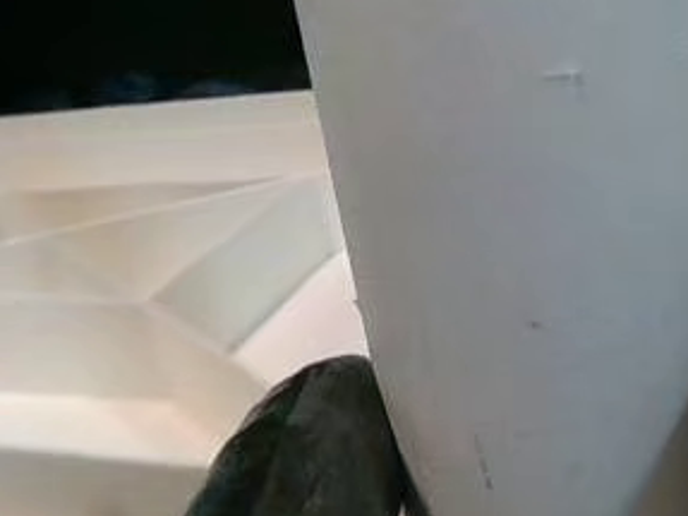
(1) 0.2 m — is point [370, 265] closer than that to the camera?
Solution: yes
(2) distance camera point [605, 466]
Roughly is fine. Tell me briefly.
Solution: Seen from the camera, point [605, 466] lies at a depth of 0.08 m.
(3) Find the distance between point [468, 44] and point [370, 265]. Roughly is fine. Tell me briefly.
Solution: Point [370, 265] lies at a distance from point [468, 44] of about 0.02 m.
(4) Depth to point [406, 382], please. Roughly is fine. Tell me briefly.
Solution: From the lens, point [406, 382] is about 0.09 m away.
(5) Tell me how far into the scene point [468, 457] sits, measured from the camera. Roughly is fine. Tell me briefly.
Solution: The z-distance from the camera to point [468, 457] is 0.09 m.
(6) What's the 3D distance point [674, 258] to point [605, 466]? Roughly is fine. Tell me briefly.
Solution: Between point [674, 258] and point [605, 466], the distance is 0.02 m.
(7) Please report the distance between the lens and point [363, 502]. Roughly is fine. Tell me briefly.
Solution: Point [363, 502] sits 0.08 m from the camera.
